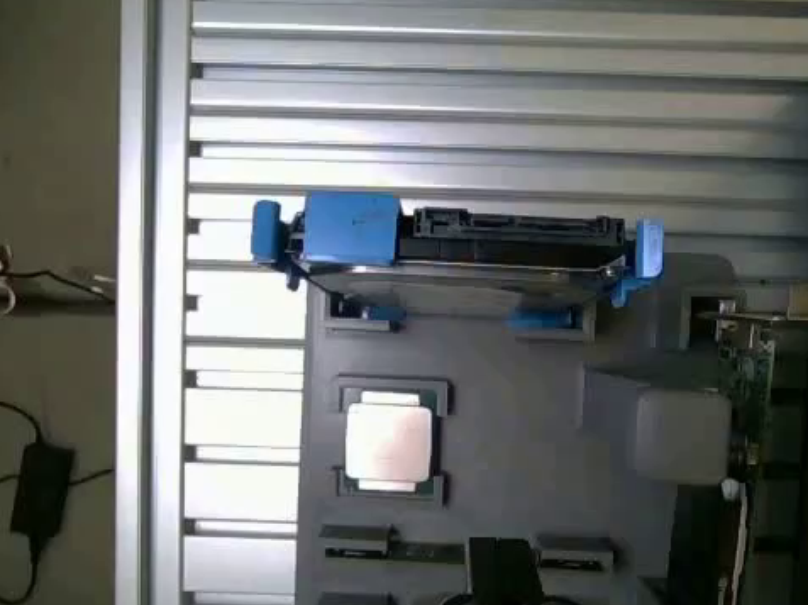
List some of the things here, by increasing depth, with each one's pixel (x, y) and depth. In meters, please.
green circuit board: [746, 366], 0.272 m
black power adapter: [44, 477], 1.212 m

